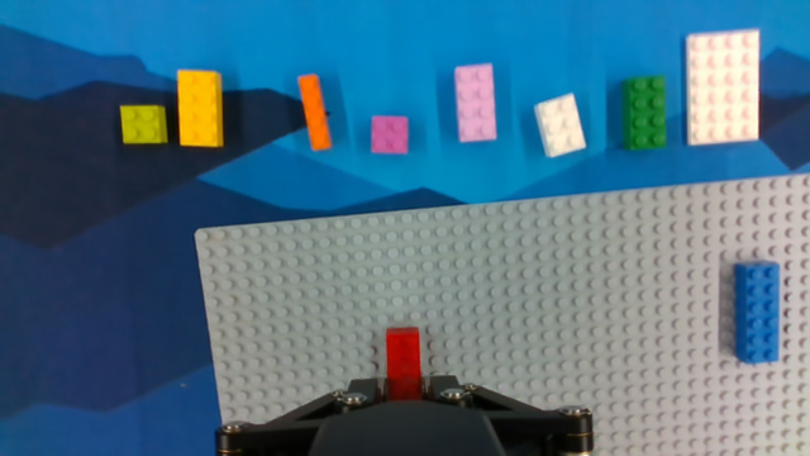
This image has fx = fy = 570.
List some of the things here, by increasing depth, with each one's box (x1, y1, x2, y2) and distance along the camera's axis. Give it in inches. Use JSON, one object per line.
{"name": "yellow lego brick", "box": [177, 70, 224, 147], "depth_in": 9.9}
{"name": "yellow lego brick", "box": [120, 105, 168, 144], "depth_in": 9.9}
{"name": "orange lego brick", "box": [299, 73, 332, 151], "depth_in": 9.9}
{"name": "light pink lego brick", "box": [454, 63, 496, 142], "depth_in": 10.0}
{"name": "light pink lego brick", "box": [371, 115, 409, 155], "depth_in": 10.0}
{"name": "dark green lego brick", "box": [623, 76, 666, 151], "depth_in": 10.1}
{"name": "white lego brick", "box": [534, 94, 586, 157], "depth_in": 10.1}
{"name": "white lego brick", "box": [686, 29, 761, 146], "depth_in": 10.3}
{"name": "blue lego brick", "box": [734, 262, 780, 364], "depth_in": 10.6}
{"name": "gray lego baseplate", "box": [196, 175, 810, 456], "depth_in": 11.0}

